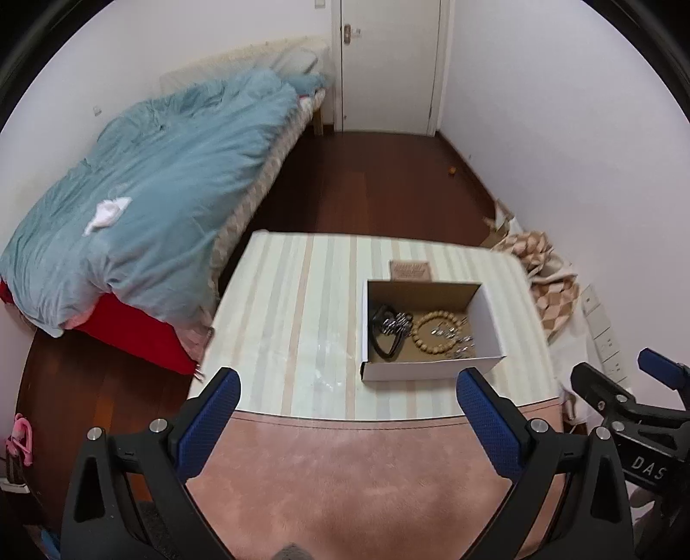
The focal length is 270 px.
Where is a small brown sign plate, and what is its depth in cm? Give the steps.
Location: (410, 269)
Edge pixels: (389, 270), (430, 271)
Size in pixels = √((430 − 389)² + (271 − 270)²) = 41 px
Real size ≈ 7.5 cm
Distance = focal length × real size / size in pixels = 270 × 7.5 / 41 = 49.4 cm
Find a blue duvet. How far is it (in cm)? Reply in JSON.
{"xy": [151, 194], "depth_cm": 37.3}
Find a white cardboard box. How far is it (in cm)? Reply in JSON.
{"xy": [488, 321], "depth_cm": 32.8}
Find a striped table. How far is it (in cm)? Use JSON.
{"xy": [301, 301], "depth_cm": 42.0}
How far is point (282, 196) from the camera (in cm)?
139.8
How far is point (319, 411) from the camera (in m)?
0.315
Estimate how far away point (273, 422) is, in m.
0.304
